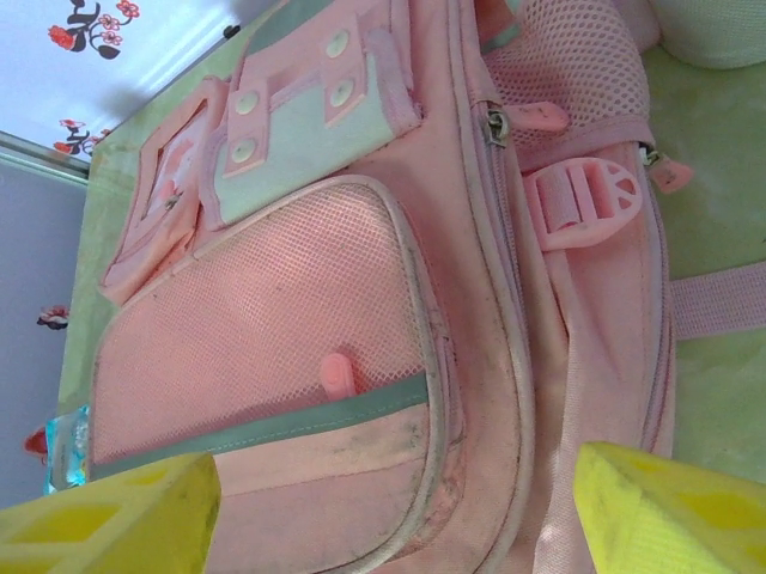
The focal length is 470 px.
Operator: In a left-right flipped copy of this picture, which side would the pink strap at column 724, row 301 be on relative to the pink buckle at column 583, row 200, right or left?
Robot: Left.
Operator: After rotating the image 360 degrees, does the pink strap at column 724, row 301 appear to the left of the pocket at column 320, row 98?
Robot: No.
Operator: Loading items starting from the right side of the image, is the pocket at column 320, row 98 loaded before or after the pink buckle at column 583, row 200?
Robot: After.
